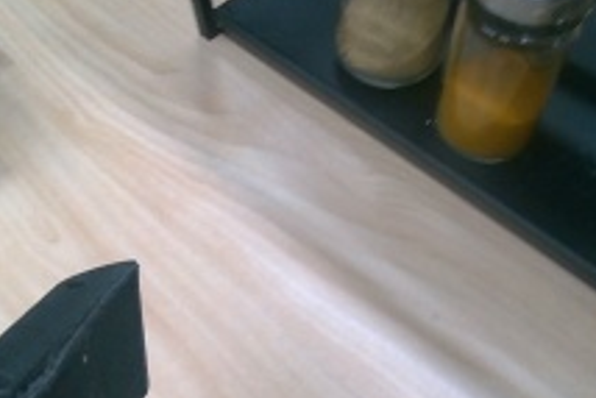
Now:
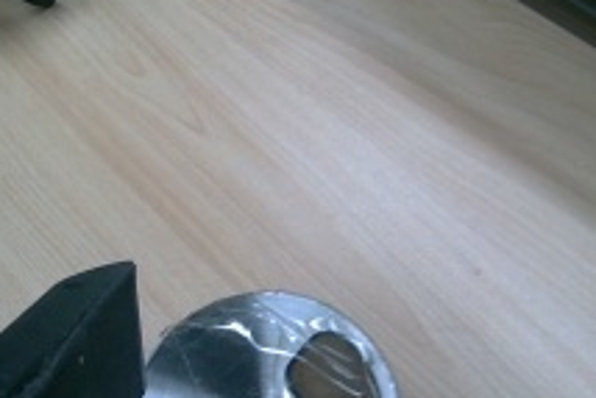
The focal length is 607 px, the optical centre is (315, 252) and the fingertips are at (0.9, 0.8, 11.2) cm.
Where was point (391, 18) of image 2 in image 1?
[279, 175]
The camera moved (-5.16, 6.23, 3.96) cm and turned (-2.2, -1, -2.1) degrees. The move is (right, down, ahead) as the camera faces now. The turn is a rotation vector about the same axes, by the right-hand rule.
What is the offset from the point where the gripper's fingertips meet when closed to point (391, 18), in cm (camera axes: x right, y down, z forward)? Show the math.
In image 1: (279, 175)
Lens distortion: small
Corrected for the turn = (279, 175) rotated by (2.2, 1, 2.1) degrees = (293, 150)
Parallax in y = 150 - 18 = 132 px
Pixels from centre = 150 - 252 = -102 px
Depth = (focal length * move down - pixels from centre * move ahead) / parallax = (607 * 6.23 - (-102) * 3.96) / 132 = (3781.61 - (-403.92)) / 132 = 4185.53 / 132 = 31.7 cm
Right of the camera = (x - centre x) * depth / focal length = (391 - 315) * 31.7 / 607 = 4.0 cm
Down from the camera = (y - centre y) * depth / focal length = (18 - 252) * 31.7 / 607 = -12.2 cm
From the fingertips = (right, down, depth) - fingertips = (4.0, -12.2, 31.7) - (0.9, 0.8, 11.2) = (3.1, -13.0, 20.5) cm
Between the fingers? no
